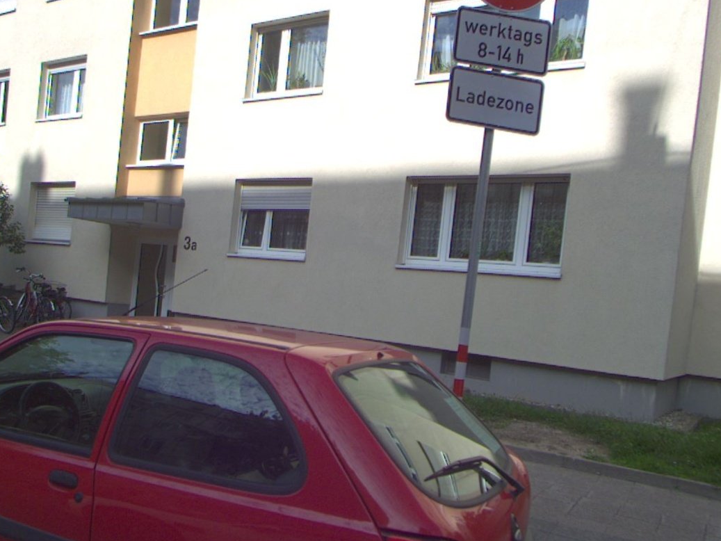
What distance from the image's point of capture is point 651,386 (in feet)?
29.8

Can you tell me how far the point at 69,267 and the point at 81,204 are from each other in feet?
7.72

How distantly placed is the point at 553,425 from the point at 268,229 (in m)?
6.19

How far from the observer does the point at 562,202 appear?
1040cm

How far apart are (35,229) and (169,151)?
4.43 metres

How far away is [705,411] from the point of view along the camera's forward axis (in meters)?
11.0

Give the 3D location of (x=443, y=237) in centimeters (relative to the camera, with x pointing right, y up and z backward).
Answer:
(124, 48, -1081)

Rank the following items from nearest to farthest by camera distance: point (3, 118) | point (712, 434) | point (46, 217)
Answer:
point (712, 434), point (46, 217), point (3, 118)

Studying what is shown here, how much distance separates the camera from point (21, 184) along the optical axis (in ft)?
53.0

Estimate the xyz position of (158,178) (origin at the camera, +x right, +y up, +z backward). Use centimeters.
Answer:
(-427, 186, -1426)

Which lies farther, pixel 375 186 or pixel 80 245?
pixel 80 245

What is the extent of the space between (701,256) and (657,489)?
5480mm

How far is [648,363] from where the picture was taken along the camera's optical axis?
9.05 m

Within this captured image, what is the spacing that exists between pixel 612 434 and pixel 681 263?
7.99ft

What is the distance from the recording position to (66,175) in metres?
15.3

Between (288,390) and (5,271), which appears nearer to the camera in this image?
(288,390)

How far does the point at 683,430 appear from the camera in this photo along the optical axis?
8357 millimetres

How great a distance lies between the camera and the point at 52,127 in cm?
1572

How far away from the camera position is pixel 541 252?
1046 centimetres

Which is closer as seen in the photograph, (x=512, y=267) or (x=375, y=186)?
(x=512, y=267)

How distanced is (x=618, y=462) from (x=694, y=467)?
677 mm

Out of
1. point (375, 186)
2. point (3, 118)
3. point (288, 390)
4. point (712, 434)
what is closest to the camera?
point (288, 390)

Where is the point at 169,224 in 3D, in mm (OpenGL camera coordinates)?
(-3653, 843, -12902)
